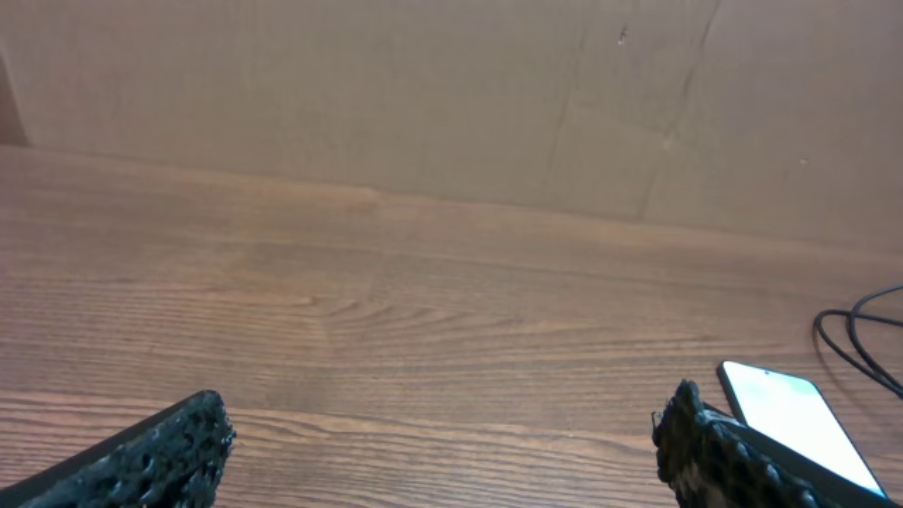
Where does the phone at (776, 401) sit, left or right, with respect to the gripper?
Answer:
right
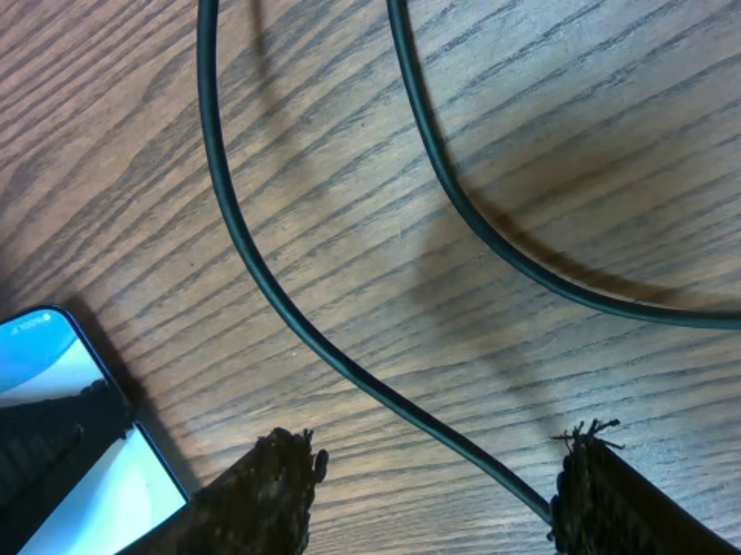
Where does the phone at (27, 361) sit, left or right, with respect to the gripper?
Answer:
left
